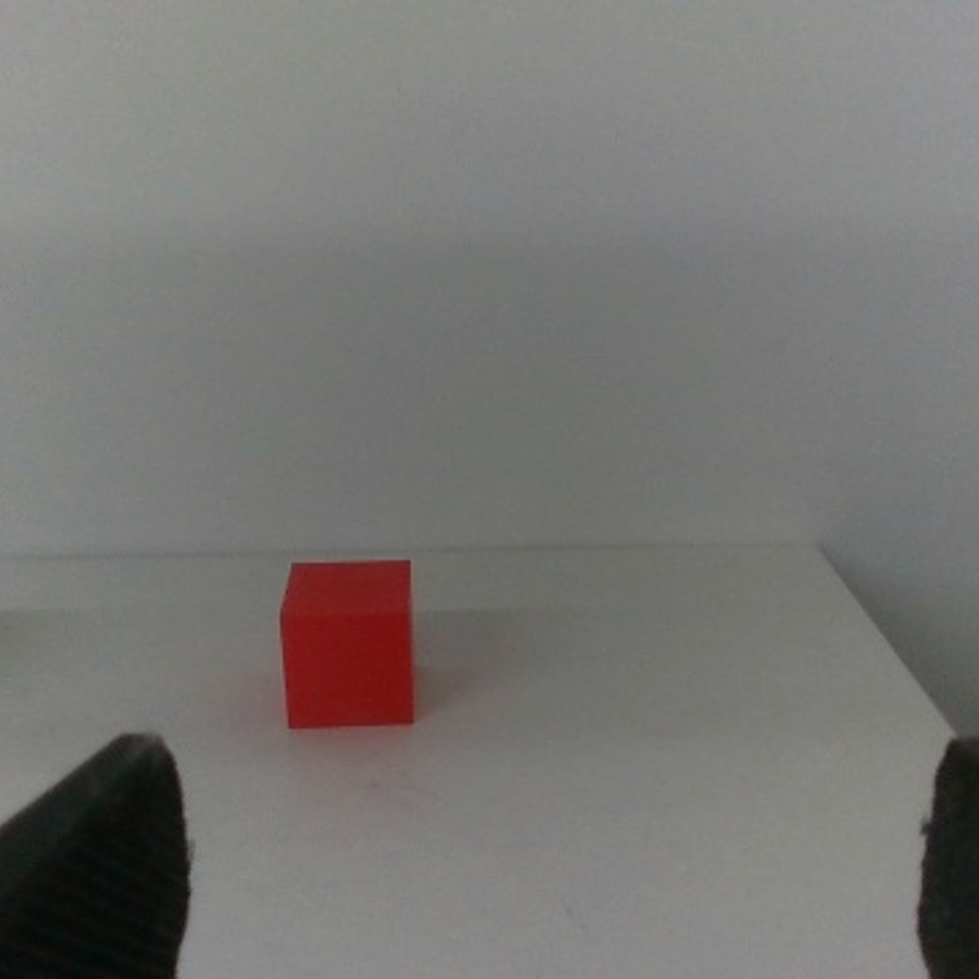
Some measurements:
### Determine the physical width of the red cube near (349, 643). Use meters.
0.051

